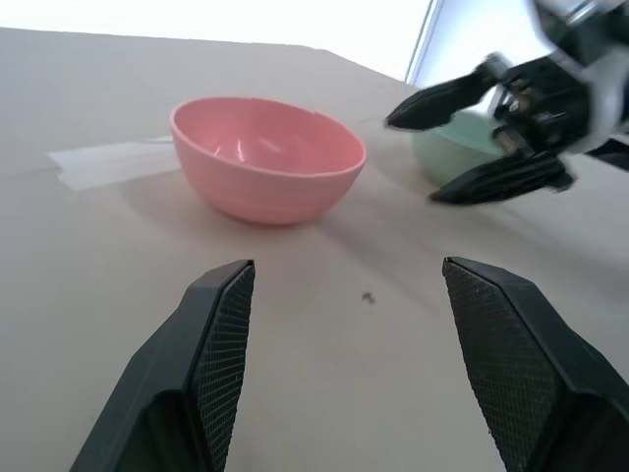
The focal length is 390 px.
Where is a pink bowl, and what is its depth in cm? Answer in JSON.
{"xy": [266, 157], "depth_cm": 33.8}
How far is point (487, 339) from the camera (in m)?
0.079
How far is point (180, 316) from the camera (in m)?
0.072
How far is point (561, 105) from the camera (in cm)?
24.2
